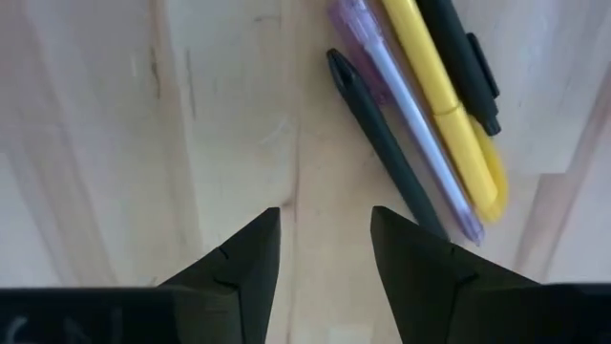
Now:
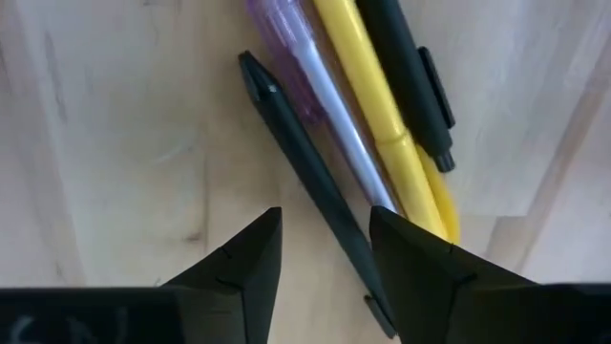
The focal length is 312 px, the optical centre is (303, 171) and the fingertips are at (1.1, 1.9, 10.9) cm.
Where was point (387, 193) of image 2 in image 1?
[442, 158]
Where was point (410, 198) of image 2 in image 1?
[464, 158]
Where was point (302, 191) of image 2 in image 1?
[375, 159]
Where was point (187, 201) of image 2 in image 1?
[282, 174]
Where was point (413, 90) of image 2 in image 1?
[464, 68]
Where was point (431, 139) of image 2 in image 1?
[480, 108]
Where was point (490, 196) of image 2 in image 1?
[533, 156]
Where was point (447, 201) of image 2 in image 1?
[495, 160]
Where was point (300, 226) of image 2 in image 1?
[372, 189]
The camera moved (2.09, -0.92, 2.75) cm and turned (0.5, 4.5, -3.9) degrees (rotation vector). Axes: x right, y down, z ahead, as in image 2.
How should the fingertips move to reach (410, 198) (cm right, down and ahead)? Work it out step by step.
In image 1: (464, 158)
Lens distortion: small
Corrected for the turn = (464, 158) rotated by (-0.5, -4.5, 3.9) degrees = (435, 171)
Disparity in y = 171 - 198 = -27 px
Pixels from centre = 171 - 171 = 0 px
Depth = (focal length * move down - pixels from centre * move ahead) / disparity = (312 * (-0.92) - 0 * 2.75) / (-27) = (-287.04 - 0) / (-27) = -287.04 / (-27) = 10.6 cm
Right of the camera = (x - centre x) * depth / focal length = (410 - 303) * 10.6 / 312 = 3.6 cm
Down from the camera = (y - centre y) * depth / focal length = (198 - 171) * 10.6 / 312 = 0.9 cm
Offset = (right, down, depth) - fingertips = (3.6, 0.9, 10.6) - (1.1, 1.9, 10.9) = (2.5, -1.0, -0.3) cm
Would the fingertips close on that exact spot? maybe
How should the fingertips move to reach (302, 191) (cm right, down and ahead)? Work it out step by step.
In image 1: (375, 159)
Lens distortion: small
Corrected for the turn = (375, 159) rotated by (-0.5, -4.5, 3.9) degrees = (350, 166)
Disparity in x = 350 - 302 = 48 px
Pixels from centre = 350 - 303 = 47 px
Depth = (focal length * move right - pixels from centre * move ahead) / disparity = (312 * 2.09 - 47 * 2.75) / 48 = (652.08 - 129.25) / 48 = 522.83 / 48 = 10.9 cm
Right of the camera = (x - centre x) * depth / focal length = (302 - 303) * 10.9 / 312 = 0.0 cm
Down from the camera = (y - centre y) * depth / focal length = (191 - 171) * 10.9 / 312 = 0.7 cm
Offset = (right, down, depth) - fingertips = (0.0, 0.7, 10.9) - (1.1, 1.9, 10.9) = (-1.1, -1.2, 0.0) cm
Would the fingertips close on that exact spot? maybe
